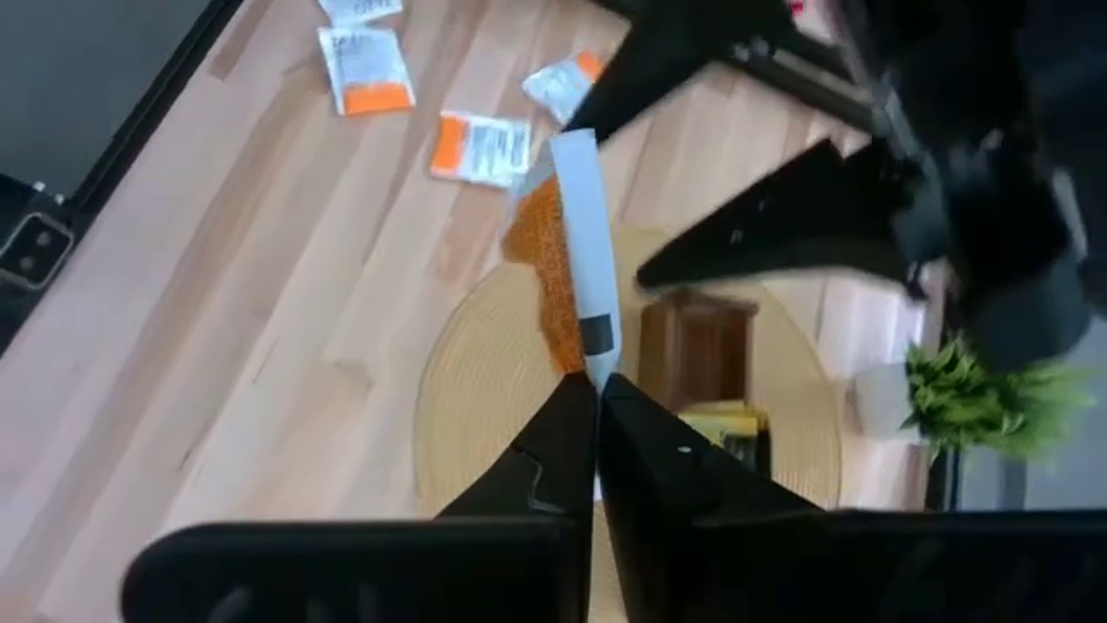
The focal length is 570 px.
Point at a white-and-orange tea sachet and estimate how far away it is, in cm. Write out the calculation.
Pixel: (367, 68)
Endpoints: (330, 76), (402, 59)
Size in the image = √((402 − 330)² + (76 − 59)²) = 74 px
Physical size ≈ 6.3 cm
Depth = focal length × physical size ÷ size in the image = 570 × 6.3 ÷ 74 = 48.5 cm
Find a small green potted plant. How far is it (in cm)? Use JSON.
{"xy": [955, 405], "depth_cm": 41.1}
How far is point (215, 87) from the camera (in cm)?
45.0
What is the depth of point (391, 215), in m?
0.458
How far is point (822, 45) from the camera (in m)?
0.605
